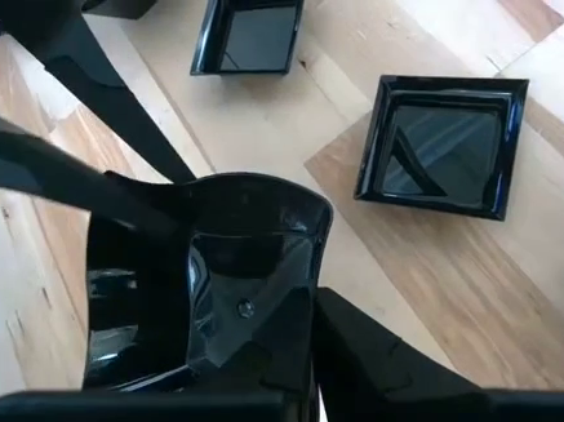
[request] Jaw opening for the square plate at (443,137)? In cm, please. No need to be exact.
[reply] 6 cm
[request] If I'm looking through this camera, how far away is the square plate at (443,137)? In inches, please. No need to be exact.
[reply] 8 in
